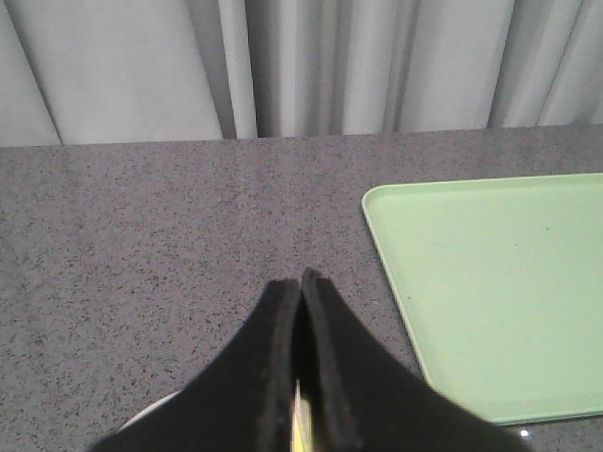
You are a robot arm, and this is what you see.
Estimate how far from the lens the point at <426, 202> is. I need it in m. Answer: 0.52 m
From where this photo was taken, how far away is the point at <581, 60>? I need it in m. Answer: 0.62 m
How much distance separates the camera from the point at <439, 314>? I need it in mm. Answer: 406 mm
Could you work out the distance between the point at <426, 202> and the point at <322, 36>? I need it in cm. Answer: 24 cm
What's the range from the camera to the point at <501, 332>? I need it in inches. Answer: 15 in
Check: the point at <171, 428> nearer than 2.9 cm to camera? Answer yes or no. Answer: no
